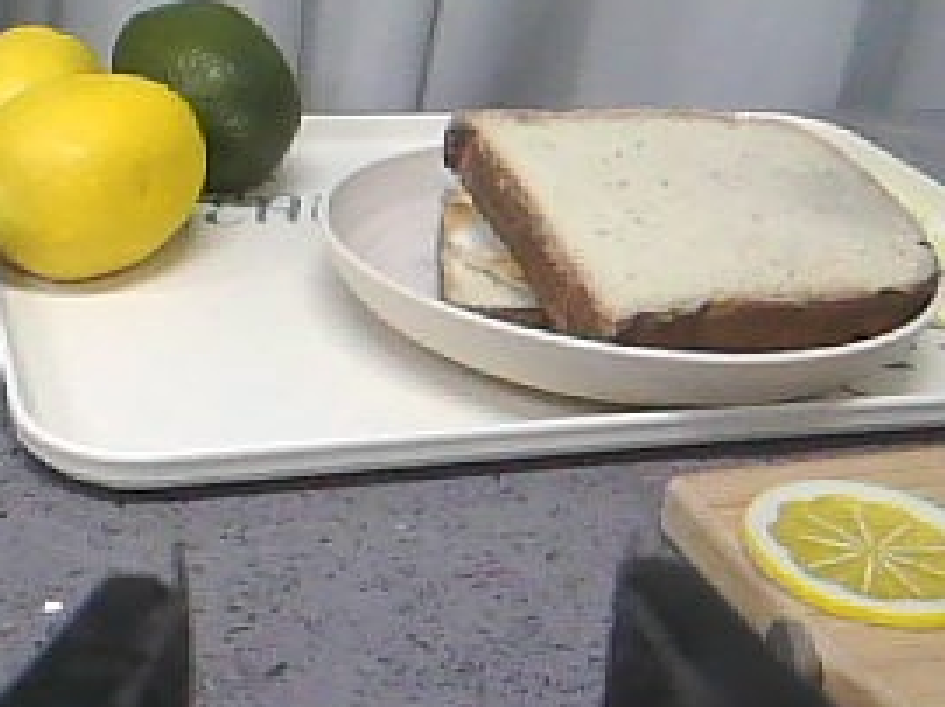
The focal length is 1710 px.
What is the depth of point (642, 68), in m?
0.843
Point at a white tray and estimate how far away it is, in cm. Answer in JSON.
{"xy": [222, 362], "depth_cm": 50.2}
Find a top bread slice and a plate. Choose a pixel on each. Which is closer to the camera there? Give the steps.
Top bread slice: at (663, 229), depth ≈ 50.1 cm
Plate: at (383, 211), depth ≈ 60.9 cm
Comparison: 50.1 < 60.9
Closer: top bread slice
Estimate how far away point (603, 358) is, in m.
0.457
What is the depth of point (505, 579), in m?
0.414
